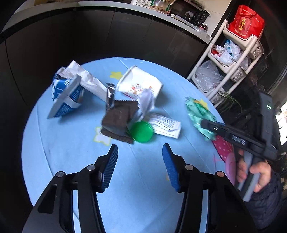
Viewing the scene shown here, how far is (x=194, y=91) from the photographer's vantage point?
35.1 cm

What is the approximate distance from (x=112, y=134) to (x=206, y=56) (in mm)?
1012

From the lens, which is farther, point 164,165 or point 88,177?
point 164,165

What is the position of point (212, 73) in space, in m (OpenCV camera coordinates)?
(0.611, -0.400, 0.723)

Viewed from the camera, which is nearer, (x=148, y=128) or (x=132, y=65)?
(x=148, y=128)

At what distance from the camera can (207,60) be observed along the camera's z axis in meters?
0.748

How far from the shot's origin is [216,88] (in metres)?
0.648

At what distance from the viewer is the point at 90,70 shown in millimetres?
246

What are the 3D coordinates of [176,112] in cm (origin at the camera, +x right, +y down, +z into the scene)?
(8.7, -2.0, 25.8)

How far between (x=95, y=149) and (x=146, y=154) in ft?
0.272

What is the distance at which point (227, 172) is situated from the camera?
0.203 metres

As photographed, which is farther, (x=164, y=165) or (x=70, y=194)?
(x=164, y=165)

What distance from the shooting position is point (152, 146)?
7.42 inches

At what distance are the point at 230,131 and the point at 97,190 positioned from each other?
0.186 m

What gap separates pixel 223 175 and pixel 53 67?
804 mm

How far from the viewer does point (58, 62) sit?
1.672ft

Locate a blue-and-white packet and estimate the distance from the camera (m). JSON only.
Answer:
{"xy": [67, 93], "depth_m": 0.130}

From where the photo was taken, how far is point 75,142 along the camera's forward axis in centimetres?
14.8
